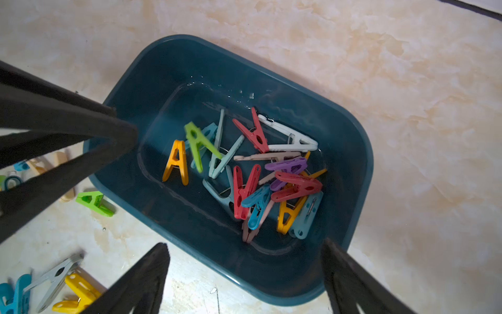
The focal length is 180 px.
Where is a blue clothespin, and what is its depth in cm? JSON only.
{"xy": [258, 198], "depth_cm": 18.6}
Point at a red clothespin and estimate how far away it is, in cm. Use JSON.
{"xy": [257, 136], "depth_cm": 21.5}
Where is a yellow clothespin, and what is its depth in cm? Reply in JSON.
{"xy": [178, 151], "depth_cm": 20.8}
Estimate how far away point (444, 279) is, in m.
0.190
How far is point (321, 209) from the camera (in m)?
0.194
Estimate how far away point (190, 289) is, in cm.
19.2
